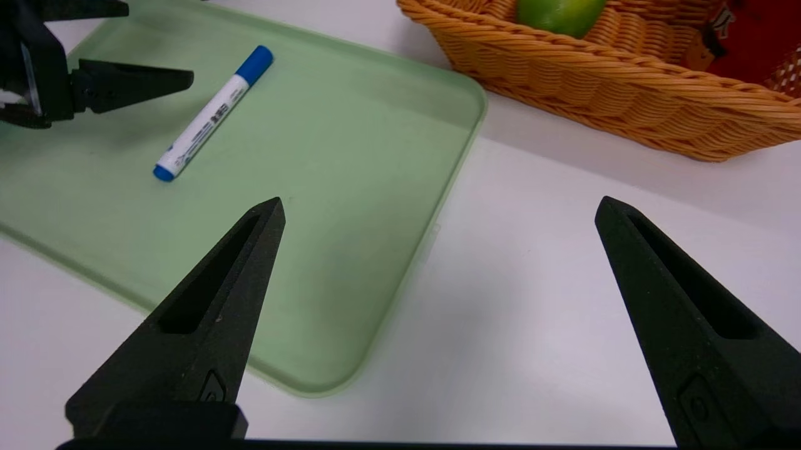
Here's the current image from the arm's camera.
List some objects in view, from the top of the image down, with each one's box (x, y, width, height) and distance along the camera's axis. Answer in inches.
- brown wicker basket: [397, 0, 404, 161], 9.3 in
- green tray: [0, 0, 486, 396], 12.6 in
- red snack bag: [681, 0, 120, 84], 10.1 in
- blue and white marker: [153, 46, 120, 136], 12.4 in

